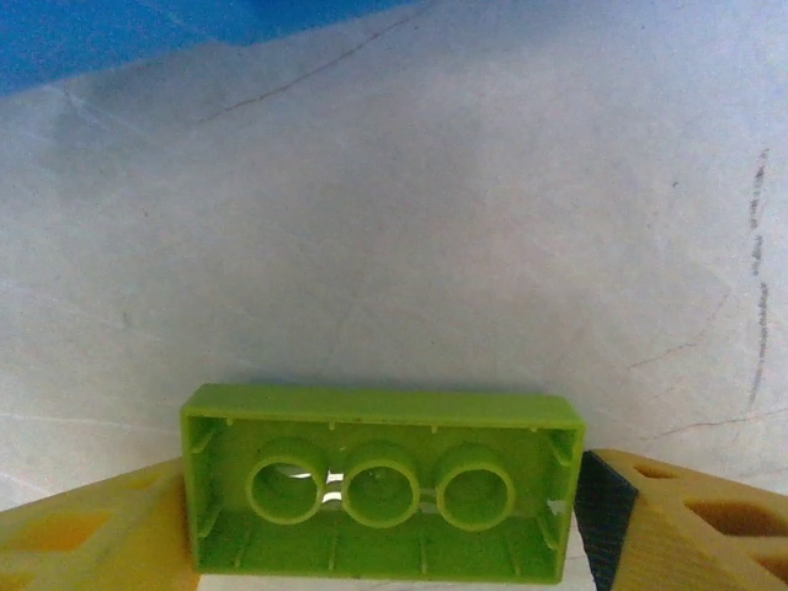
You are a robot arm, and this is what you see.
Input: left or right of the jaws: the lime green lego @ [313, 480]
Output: left
